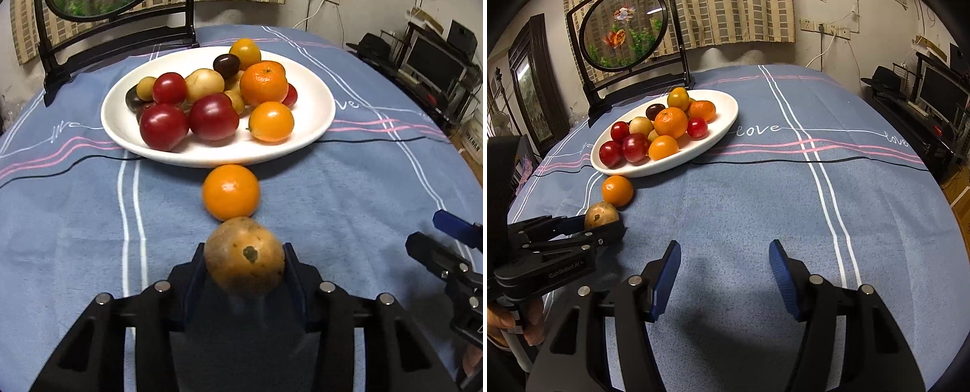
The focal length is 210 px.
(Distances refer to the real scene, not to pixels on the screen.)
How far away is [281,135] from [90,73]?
17.04 inches

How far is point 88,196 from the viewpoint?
14.0cm

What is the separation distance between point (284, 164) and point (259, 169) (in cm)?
2.3

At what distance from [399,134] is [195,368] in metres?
0.329

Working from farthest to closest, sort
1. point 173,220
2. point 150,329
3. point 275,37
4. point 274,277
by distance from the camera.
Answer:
1. point 275,37
2. point 173,220
3. point 274,277
4. point 150,329

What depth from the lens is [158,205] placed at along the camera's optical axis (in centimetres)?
14.1

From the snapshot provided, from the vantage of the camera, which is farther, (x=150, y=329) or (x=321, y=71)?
(x=321, y=71)

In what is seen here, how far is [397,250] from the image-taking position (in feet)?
0.425

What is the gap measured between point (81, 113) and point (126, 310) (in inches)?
10.79

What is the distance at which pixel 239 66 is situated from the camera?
174 millimetres

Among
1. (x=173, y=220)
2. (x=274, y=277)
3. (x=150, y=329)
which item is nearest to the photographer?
(x=150, y=329)

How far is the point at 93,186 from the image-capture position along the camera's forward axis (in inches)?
5.68

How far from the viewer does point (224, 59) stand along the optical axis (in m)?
0.166

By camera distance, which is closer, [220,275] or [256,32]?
[220,275]

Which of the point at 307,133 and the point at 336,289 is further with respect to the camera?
the point at 307,133

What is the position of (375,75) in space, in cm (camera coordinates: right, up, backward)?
(30.2, 27.2, -33.5)

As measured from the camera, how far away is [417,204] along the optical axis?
15.6 centimetres

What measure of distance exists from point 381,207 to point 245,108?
166 millimetres

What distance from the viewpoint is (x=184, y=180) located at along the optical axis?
0.159 metres

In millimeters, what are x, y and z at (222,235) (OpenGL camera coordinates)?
(-10, -21, -107)

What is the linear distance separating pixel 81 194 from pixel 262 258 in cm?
15.9

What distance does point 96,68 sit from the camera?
0.311 meters

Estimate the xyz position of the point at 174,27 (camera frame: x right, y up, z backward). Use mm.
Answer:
(-146, 361, -318)
